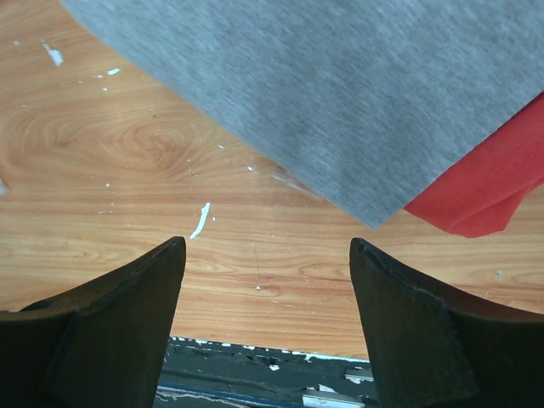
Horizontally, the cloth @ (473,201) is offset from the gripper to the right.
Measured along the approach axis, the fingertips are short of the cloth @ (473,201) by 11 millimeters.
